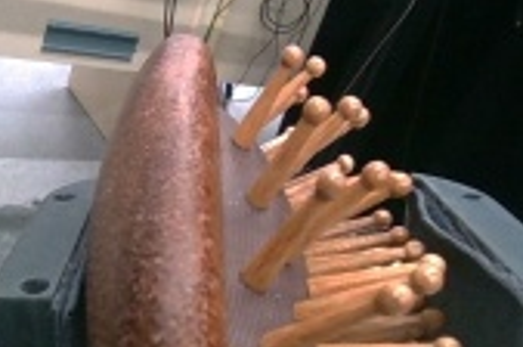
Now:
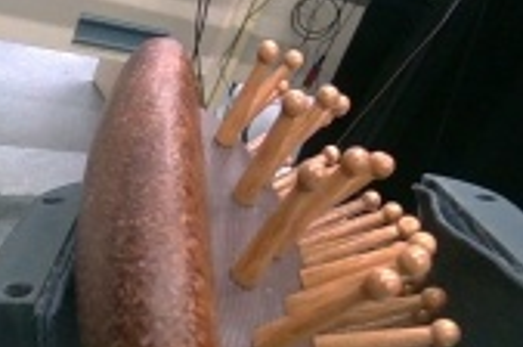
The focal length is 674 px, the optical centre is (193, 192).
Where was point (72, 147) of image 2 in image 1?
[49, 154]
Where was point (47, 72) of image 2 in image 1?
[21, 81]
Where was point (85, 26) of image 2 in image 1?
[53, 33]
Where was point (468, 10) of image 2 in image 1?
out of view
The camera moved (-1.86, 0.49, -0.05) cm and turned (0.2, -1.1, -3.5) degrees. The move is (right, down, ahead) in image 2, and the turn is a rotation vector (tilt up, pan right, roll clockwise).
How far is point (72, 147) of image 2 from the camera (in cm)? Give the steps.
Match in image 1: (49, 154)
Lens distortion: small
Corrected for the turn = (49, 154) rotated by (-0.2, 1.1, 3.5) degrees = (65, 148)
Parallax in x = 65 - 72 = -7 px, too small to triangulate
Estimated depth: about 173.0 cm
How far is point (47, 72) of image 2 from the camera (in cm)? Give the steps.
Match in image 1: (21, 81)
Lens distortion: small
Corrected for the turn = (21, 81) rotated by (-0.2, 1.1, 3.5) degrees = (42, 74)
Parallax in x = 42 - 47 = -5 px, too small to triangulate
Estimated depth: about 202.1 cm
